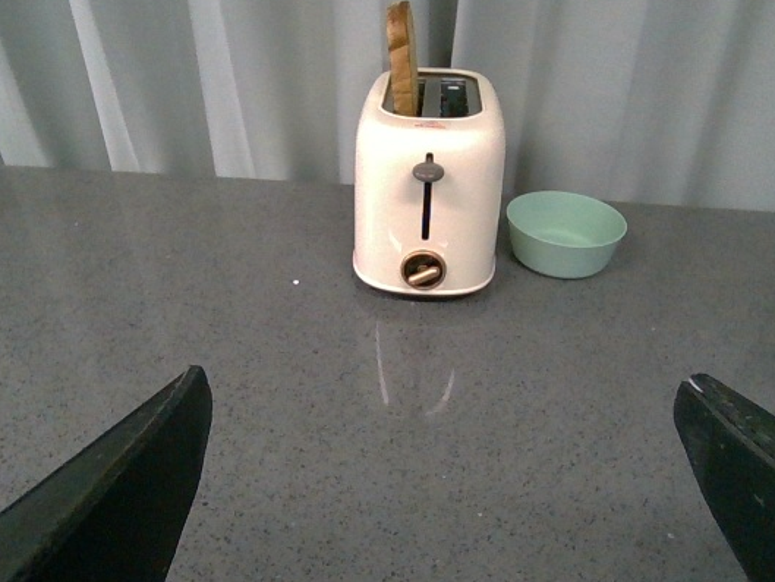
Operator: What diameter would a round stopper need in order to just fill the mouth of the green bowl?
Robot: 11.8 centimetres
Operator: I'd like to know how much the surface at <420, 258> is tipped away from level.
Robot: 82°
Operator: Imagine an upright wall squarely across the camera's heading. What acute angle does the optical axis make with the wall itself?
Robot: 57°
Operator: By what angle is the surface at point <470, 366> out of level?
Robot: 0°
